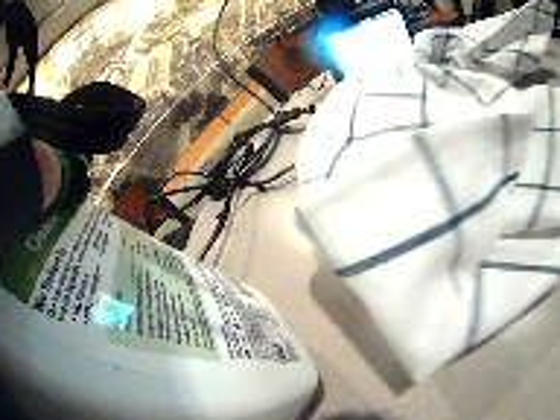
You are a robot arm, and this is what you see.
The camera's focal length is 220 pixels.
Give me the range from the camera to the spot at column 418, row 342. [mm] Format: JSON
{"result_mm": 61}
Which of these two is further from the camera: the spot at column 164, row 100, the spot at column 284, row 91? Format: JSON
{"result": "spot at column 164, row 100"}
Has the spot at column 345, row 208 got more than 40 millimetres of space between it and the camera? Format: JSON
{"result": true}
In terms of distance to the camera, which is greater: the spot at column 421, row 360 or the spot at column 243, row 275? Format: JSON
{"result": "spot at column 243, row 275"}
